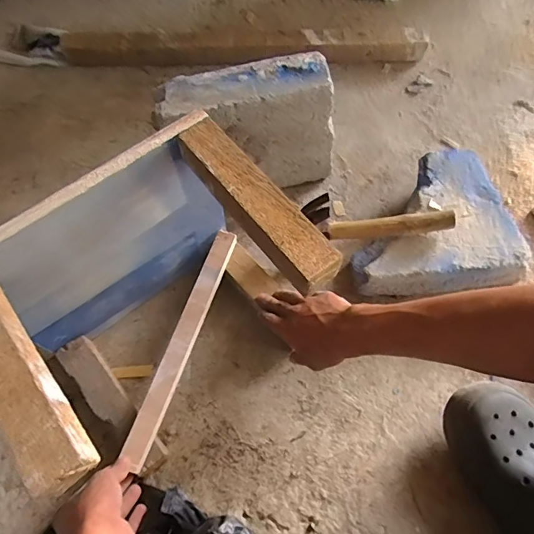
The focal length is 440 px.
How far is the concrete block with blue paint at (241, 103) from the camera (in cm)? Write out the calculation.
Edges: (152, 120), (332, 120)
Real span ≈ 26.8 cm
Span in the image = 332 - 152 = 180 px
Distance from the camera = focal length × real span / span in the image = 440 × 26.8 / 180 = 65.5 cm
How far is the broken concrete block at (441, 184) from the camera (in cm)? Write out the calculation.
Edges: (351, 257), (531, 256)
Real span ≈ 27.1 cm
Span in the image = √((531 - 351)² + (257 - 256)²) = 180 px
Distance from the camera = focal length × real span / span in the image = 440 × 27.1 / 180 = 66.2 cm
